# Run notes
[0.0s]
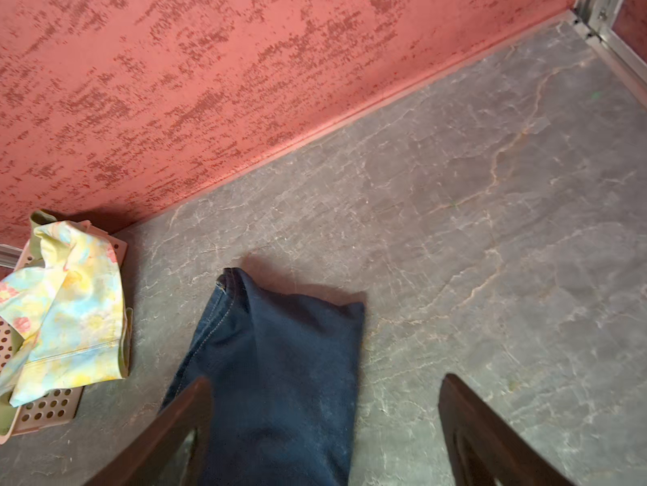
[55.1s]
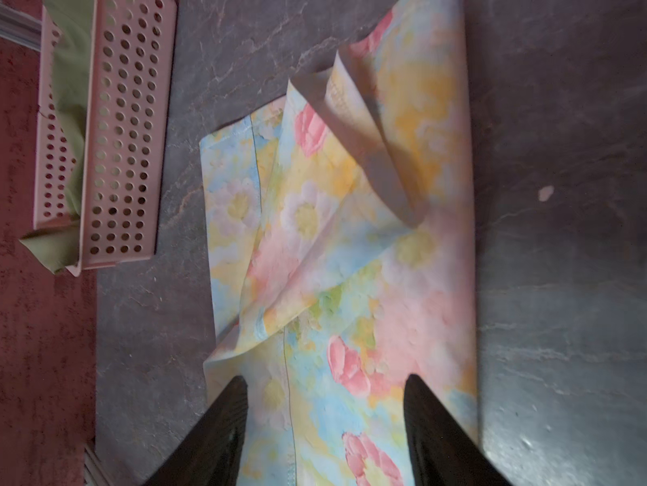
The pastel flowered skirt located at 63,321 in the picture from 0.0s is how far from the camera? about 451 millimetres
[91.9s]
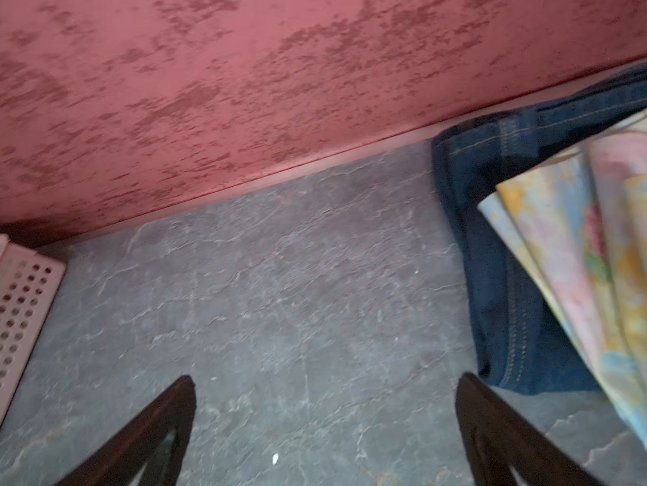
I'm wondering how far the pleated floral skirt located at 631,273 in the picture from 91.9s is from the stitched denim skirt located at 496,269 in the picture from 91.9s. about 70 millimetres
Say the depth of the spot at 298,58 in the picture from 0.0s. about 365 millimetres
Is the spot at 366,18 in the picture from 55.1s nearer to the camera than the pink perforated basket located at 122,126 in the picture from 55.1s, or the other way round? the spot at 366,18 in the picture from 55.1s
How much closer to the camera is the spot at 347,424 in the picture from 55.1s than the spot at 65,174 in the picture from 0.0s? 304 millimetres
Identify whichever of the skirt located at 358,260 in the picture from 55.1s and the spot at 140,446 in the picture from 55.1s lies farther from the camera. the spot at 140,446 in the picture from 55.1s
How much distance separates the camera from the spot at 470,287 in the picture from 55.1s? about 139 millimetres
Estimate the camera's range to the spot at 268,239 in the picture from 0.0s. about 426 millimetres
